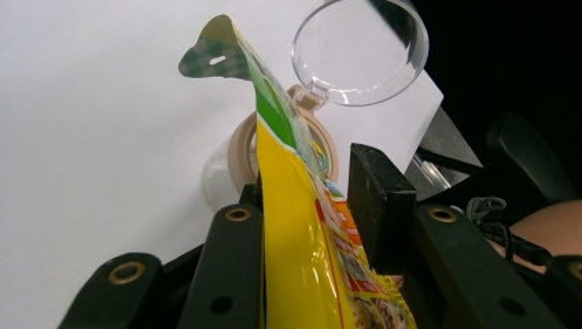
[request] In this image, which is closer: the point at (x=227, y=117) or the point at (x=444, y=139)?
[reply] The point at (x=227, y=117)
[request] Which is closest to the camera between the point at (x=136, y=44) and the point at (x=419, y=135)?
[reply] The point at (x=136, y=44)
[request] Estimate the distance from the camera to the point at (x=398, y=192).
[reply] About 7.7 cm
[request] Measure how much further back the point at (x=98, y=32) is relative to the point at (x=371, y=200).
[reply] About 16.1 cm
[request] Can you estimate how far the point at (x=98, y=32) is from the point at (x=419, y=135)?
[reply] About 39.6 cm
[request] Can you estimate how far the point at (x=227, y=117) is from the point at (x=444, y=139)?
[reply] About 155.6 cm
[request] what's the real distance the point at (x=371, y=200) to the point at (x=136, y=44)
[reply] About 26.5 cm
